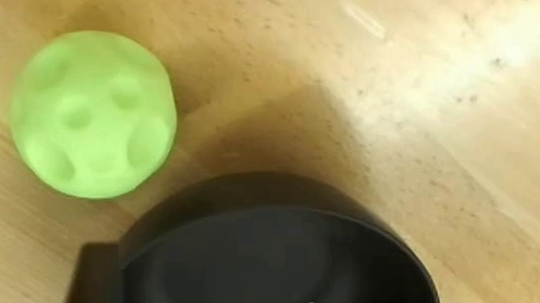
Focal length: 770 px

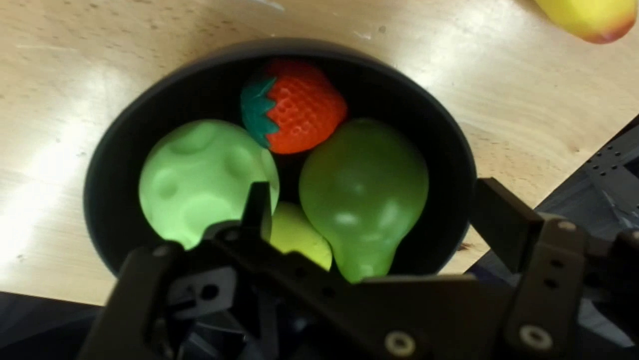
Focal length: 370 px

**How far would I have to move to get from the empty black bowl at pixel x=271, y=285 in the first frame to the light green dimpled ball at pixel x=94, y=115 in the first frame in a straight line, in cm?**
16 centimeters

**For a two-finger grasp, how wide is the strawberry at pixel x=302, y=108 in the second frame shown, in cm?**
4 centimeters

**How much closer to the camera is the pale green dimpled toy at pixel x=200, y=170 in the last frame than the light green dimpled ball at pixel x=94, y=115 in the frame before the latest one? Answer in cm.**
13 centimeters

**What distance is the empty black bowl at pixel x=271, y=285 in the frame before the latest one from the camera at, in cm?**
40 centimeters

